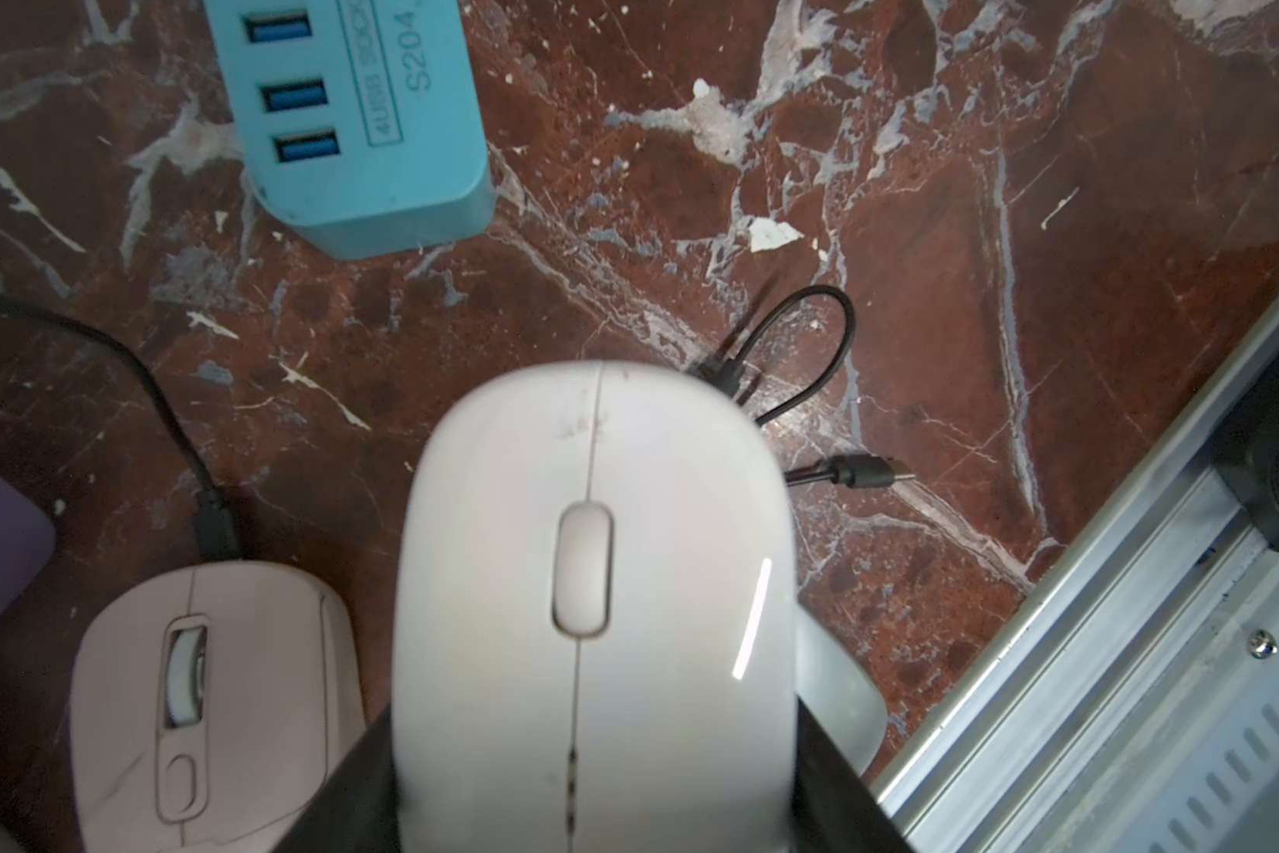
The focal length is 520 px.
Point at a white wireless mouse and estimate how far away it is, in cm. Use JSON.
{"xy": [593, 698], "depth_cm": 6.7}
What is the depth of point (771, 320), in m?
0.154
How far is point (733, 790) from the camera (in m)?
0.067
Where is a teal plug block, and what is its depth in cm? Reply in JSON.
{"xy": [340, 45], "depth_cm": 10.8}
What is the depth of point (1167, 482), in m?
0.185
